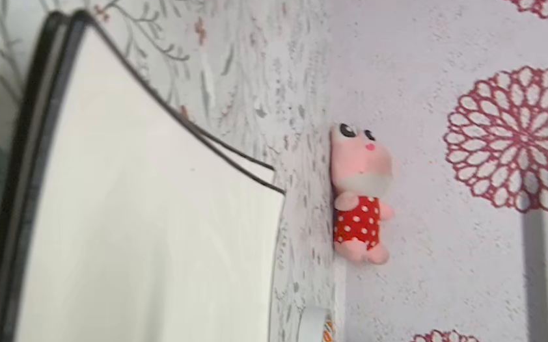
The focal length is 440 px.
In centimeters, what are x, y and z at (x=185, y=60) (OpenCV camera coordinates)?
(-4.9, -5.6, 23.2)

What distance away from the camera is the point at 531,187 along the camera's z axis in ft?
2.449

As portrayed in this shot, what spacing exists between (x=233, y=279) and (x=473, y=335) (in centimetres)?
62.0

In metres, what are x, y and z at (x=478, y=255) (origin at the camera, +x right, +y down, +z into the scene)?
(0.301, 0.123, 0.749)

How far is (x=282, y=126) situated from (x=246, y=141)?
0.391 ft

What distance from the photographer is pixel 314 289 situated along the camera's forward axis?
22.44 inches

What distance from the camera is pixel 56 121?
96mm

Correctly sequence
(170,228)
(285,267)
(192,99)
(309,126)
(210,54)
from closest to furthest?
(170,228) → (192,99) → (210,54) → (285,267) → (309,126)

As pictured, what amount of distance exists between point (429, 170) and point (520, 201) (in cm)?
12.8

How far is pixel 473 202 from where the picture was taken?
76.1cm

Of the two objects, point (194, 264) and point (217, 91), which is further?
point (217, 91)

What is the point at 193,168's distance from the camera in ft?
0.617

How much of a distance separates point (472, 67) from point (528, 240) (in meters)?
0.265

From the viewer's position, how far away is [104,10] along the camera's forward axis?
0.162 m

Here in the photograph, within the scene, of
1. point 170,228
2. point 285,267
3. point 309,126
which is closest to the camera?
point 170,228

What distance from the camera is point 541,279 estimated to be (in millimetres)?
725

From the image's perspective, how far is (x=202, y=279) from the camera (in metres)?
0.195

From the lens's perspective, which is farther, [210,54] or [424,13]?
[424,13]

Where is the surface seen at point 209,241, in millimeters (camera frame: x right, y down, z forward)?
(-32, 32, 205)

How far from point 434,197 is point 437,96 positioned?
0.157m

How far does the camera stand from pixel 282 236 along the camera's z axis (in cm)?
42.3

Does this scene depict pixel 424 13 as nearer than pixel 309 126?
No

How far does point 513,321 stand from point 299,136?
45.1 cm
